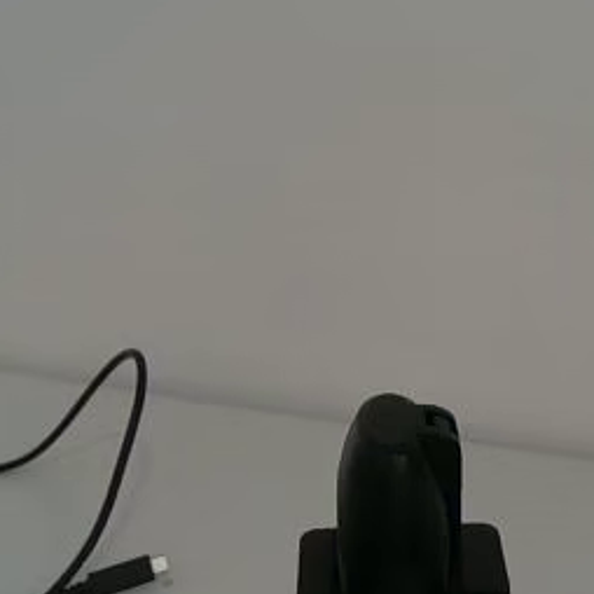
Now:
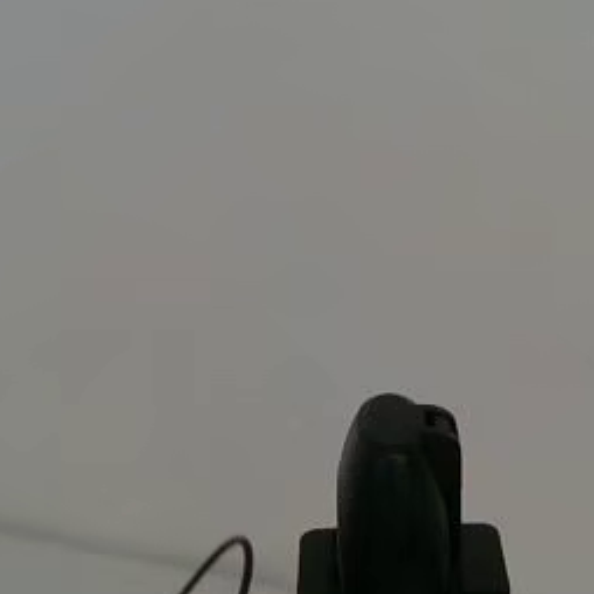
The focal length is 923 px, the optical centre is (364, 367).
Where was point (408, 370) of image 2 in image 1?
[316, 169]
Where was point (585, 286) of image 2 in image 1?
[503, 73]
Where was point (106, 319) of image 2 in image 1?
out of view
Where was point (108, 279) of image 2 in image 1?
out of view
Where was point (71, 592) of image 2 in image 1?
out of view
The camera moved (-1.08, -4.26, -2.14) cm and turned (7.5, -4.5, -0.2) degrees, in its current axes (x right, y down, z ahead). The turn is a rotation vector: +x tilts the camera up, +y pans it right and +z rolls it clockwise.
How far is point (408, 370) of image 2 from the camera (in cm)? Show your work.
In image 1: (316, 169)
Lens distortion: small
Corrected for the turn = (316, 169) rotated by (-7.5, 4.5, 0.2) degrees = (389, 293)
Parallax in y = 293 - 370 = -77 px
Pixels from centre = 293 - 367 = -74 px
Depth = (focal length * move down - pixels from centre * move ahead) / parallax = (923 * (-4.26) - (-74) * (-2.14)) / (-77) = (-3931.98 - 158.36) / (-77) = -4090.34 / (-77) = 53.1 cm
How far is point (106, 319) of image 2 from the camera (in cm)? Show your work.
In image 1: out of view, so can't triangulate
Depth by eye ~ 55.8 cm
